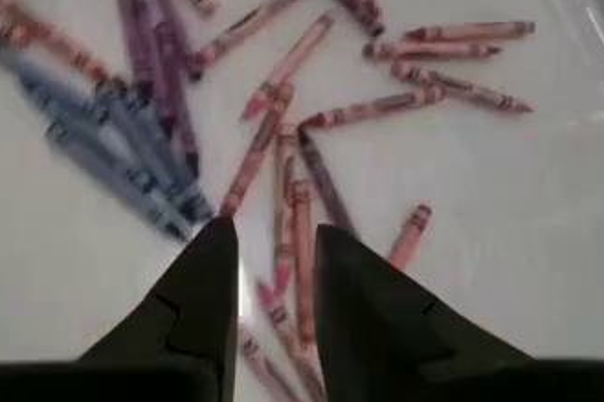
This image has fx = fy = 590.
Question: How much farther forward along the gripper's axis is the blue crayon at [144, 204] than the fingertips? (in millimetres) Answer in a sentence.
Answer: The forward offset of the blue crayon at [144, 204] from the gripper's fingertips along the gripper's pointing direction is 176 mm.

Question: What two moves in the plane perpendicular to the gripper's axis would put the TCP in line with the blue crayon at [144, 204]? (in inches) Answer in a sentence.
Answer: The alignment correction needed for the blue crayon at [144, 204] in gripper coordinates is 1.9 in to the left and 3.0 in down.

